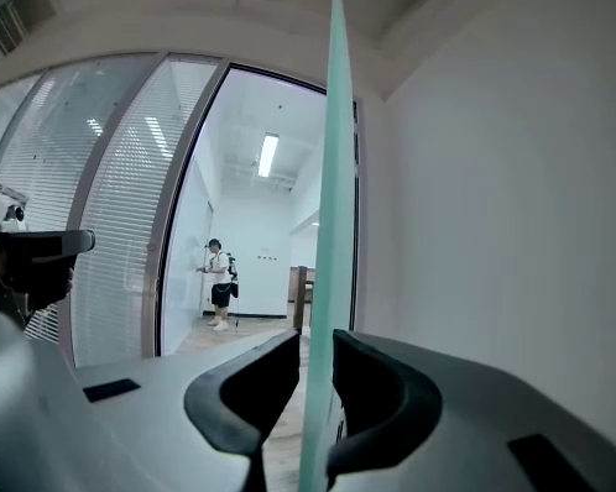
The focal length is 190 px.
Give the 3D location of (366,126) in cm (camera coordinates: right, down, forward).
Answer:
(39.5, -81.2, 109.2)

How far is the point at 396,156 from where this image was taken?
108.5 centimetres

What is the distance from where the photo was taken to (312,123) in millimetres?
2819

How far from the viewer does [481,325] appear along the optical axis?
0.545m

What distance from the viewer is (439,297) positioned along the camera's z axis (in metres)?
0.753

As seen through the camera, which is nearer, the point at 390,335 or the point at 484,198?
the point at 484,198

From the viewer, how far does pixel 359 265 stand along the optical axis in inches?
37.15

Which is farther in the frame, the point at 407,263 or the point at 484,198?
the point at 407,263

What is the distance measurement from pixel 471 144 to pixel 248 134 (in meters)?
3.514

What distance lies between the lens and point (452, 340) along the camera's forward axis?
0.656 meters

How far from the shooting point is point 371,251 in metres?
0.976

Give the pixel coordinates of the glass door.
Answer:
(328, 166)

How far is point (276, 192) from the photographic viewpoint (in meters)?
4.567

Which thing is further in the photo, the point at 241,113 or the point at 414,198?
the point at 241,113

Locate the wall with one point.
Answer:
(518,229)

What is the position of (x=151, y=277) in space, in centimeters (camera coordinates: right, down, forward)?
(-63.7, 13.3, 63.4)

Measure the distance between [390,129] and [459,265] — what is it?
1047 millimetres

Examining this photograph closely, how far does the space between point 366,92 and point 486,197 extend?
3.952 feet

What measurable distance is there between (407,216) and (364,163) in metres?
0.411
